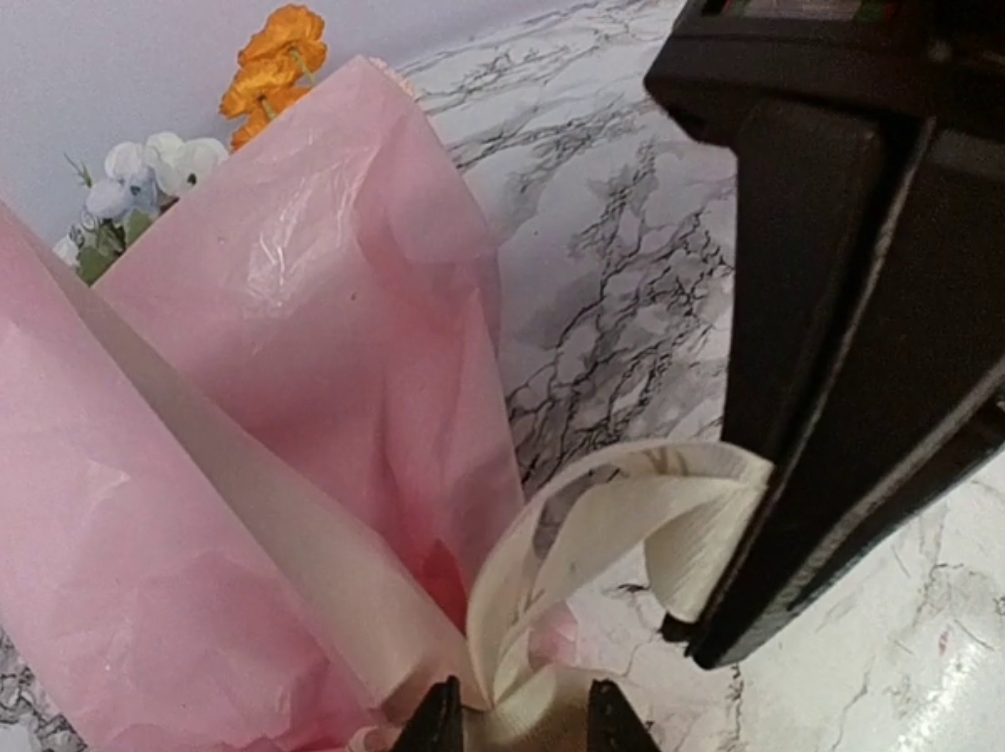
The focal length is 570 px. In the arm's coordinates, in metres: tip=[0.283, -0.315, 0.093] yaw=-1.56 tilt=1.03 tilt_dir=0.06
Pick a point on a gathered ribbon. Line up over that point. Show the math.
Gathered ribbon: at (592, 517)
Where the gripper would land: (524, 705)
Gap right in the picture ≈ 0.013 m
Gap up in the picture ≈ 0.024 m
Picture right, in the arm's axes = (cos(yaw), sin(yaw)) = (cos(-1.56), sin(-1.56)) = (0.011, -1.000)
Picture up, in the arm's axes = (-sin(yaw), cos(yaw)) = (1.000, 0.011)
Move = gap right × picture right + gap up × picture up = 0.013 × (0.011, -1.000) + 0.024 × (1.000, 0.011) = (0.024, -0.013) m
Target = tip + move = (0.283, -0.315) + (0.024, -0.013) = (0.307, -0.328) m
Distance to move = √(0.024² + (-0.013)²) = 0.027 m
Lined up before moving (within 0.02 m)? 0.027 ≥ 0.02, so no
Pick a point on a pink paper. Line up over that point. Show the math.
Pink paper: at (308, 335)
Where the gripper would land: (524, 705)
Gap right in the picture ≈ -0.081 m
Gap up in the picture ≈ 0.126 m
Picture right, in the arm's axes = (cos(yaw), sin(yaw)) = (cos(-1.56), sin(-1.56)) = (0.011, -1.000)
Picture up, in the arm's axes = (-sin(yaw), cos(yaw)) = (1.000, 0.011)
Move = gap right × picture right + gap up × picture up = -0.081 × (0.011, -1.000) + 0.126 × (1.000, 0.011) = (0.125, 0.082) m
Target = tip + move = (0.283, -0.315) + (0.125, 0.082) = (0.408, -0.233) m
Distance to move = √(0.125² + 0.082²) = 0.149 m
Lined up before moving (within 0.02 m)? 0.149 ≥ 0.02, so no
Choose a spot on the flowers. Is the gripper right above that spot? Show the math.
Flowers: at (271, 59)
Where the gripper would land: (524, 705)
Gap right in the picture ≈ -0.171 m
Gap up in the picture ≈ 0.372 m
Picture right, in the arm's axes = (cos(yaw), sin(yaw)) = (cos(-1.56), sin(-1.56)) = (0.011, -1.000)
Picture up, in the arm's axes = (-sin(yaw), cos(yaw)) = (1.000, 0.011)
Move = gap right × picture right + gap up × picture up = -0.171 × (0.011, -1.000) + 0.372 × (1.000, 0.011) = (0.370, 0.175) m
Target = tip + move = (0.283, -0.315) + (0.370, 0.175) = (0.653, -0.140) m
Distance to move = √(0.370² + 0.175²) = 0.409 m
Lined up (within 0.02 m)? 0.409 ≥ 0.02, so no
